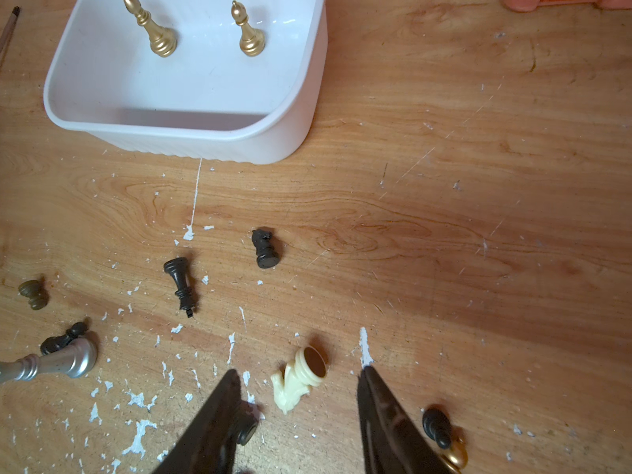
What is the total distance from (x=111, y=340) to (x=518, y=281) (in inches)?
12.82

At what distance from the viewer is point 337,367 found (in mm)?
191

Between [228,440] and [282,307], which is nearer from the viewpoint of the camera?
[228,440]

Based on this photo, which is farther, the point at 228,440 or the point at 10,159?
the point at 10,159

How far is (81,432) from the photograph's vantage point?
22.1 cm

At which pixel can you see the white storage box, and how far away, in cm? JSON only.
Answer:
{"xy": [218, 143], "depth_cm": 18.1}

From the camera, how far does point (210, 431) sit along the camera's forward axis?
67mm

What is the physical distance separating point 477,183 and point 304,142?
137 millimetres

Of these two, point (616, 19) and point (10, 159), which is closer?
point (616, 19)

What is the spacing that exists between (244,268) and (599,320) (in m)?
0.234

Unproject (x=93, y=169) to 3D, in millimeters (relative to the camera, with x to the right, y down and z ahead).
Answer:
(-248, -70, 280)

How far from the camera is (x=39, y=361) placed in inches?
7.71

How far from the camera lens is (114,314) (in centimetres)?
23.8

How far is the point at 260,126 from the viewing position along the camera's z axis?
164 mm

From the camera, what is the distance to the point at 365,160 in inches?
8.53

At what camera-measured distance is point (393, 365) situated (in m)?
0.184

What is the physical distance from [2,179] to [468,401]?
0.535 metres

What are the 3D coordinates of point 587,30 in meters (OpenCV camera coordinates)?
(0.197, -0.140, 0.201)
